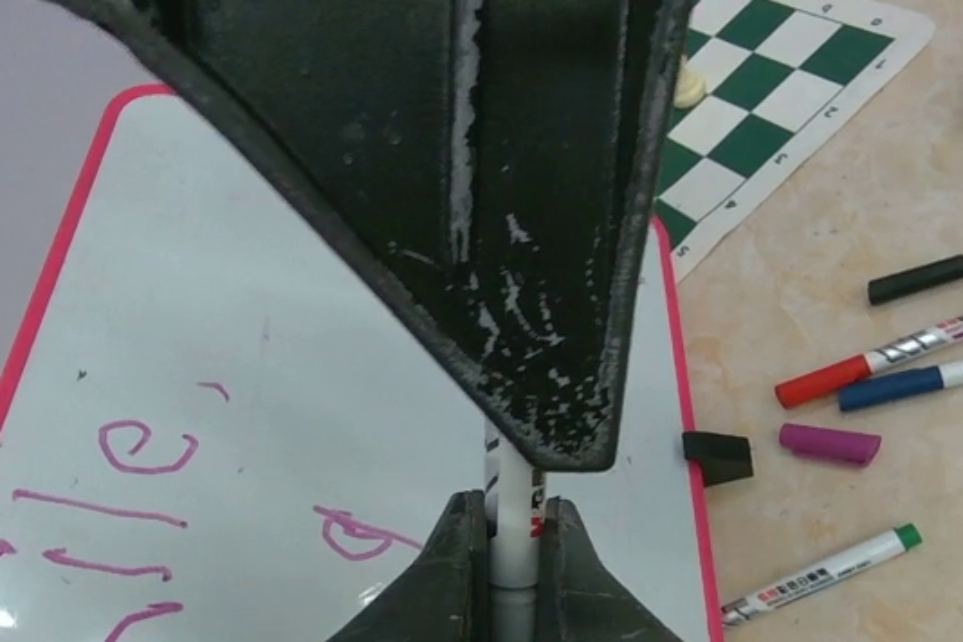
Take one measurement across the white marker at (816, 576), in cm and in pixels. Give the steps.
Physical size ≈ 8.5 cm
Edge pixels: (723, 618), (917, 532)
Size in the image = sqrt((917 - 723)^2 + (618 - 532)^2) = 212 px
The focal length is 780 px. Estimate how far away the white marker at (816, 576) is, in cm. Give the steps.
Distance = focal length * physical size / size in the image = 780 * 8.5 / 212 = 31.3 cm
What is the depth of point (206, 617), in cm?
25.7
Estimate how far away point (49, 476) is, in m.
0.264
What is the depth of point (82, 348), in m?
0.289
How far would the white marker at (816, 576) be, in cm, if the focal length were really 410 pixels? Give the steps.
Distance = focal length * physical size / size in the image = 410 * 8.5 / 212 = 16.4 cm
